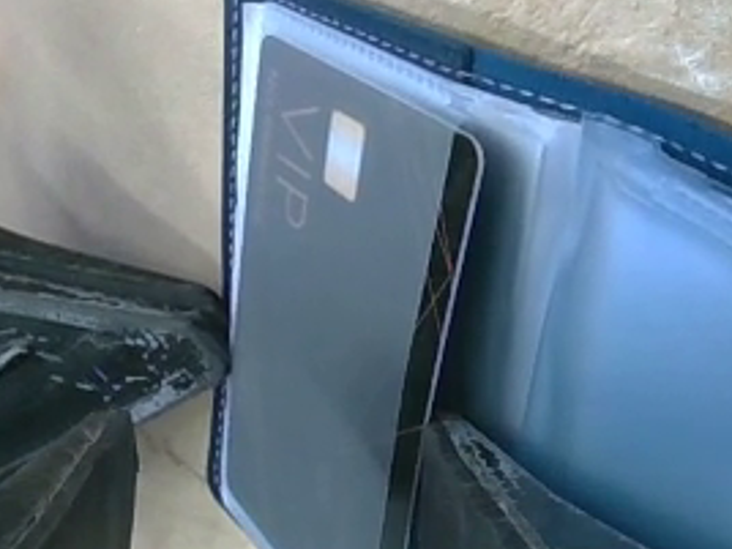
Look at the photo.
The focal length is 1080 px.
Need the closer of the point at (493, 105) and the point at (531, 523) to the camera. point at (531, 523)
Could you estimate how far the point at (394, 113) is from the camera? [centimetres] 13.8
Depth to the point at (411, 162), please. [centimetres] 13.7
Which one is more distant from the lens: the point at (517, 129) or the point at (337, 372)? point at (337, 372)
The point at (503, 509) is how far from the camera? [centimetres] 10.5
In three-dimensional space, how far apart are the point at (337, 372) and the point at (517, 129)? [centimetres] 4.9
How far from the point at (493, 105) is the point at (394, 113)? [centimetres] 1.4
